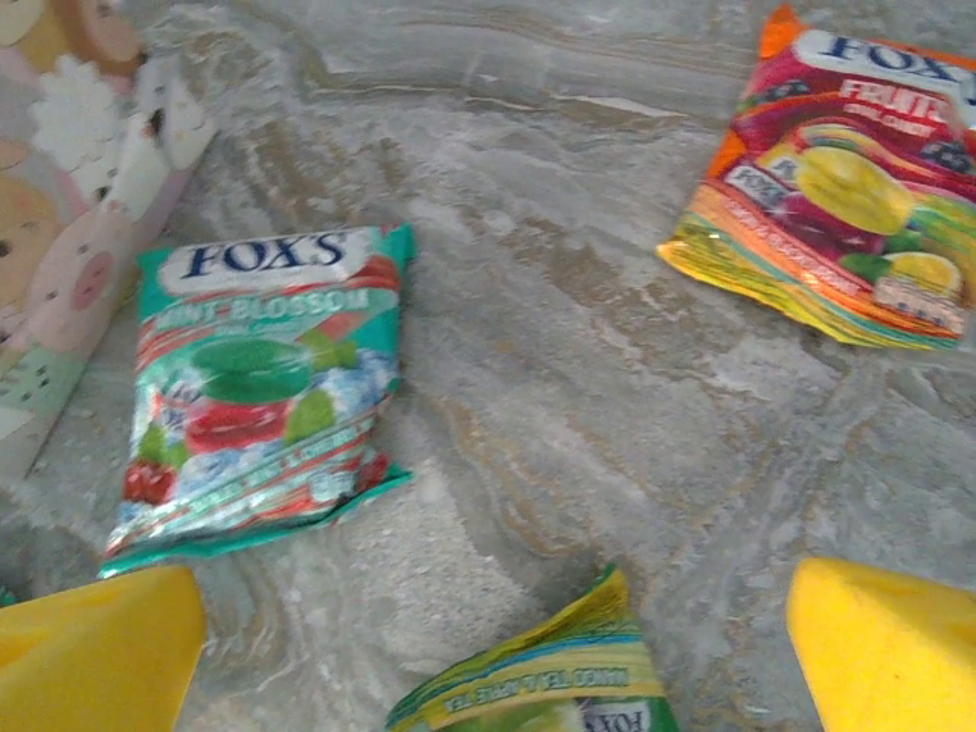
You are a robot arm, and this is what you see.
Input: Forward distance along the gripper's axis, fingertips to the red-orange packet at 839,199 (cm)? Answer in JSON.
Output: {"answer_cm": 19.2}
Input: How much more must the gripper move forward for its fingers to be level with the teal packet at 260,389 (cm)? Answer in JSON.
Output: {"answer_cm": 15.2}
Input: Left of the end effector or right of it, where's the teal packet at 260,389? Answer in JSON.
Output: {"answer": "left"}
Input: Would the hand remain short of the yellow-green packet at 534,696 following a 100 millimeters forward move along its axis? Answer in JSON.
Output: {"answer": false}
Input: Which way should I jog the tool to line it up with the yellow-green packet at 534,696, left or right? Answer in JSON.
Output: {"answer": "right"}
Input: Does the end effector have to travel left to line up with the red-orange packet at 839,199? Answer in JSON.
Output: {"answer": false}
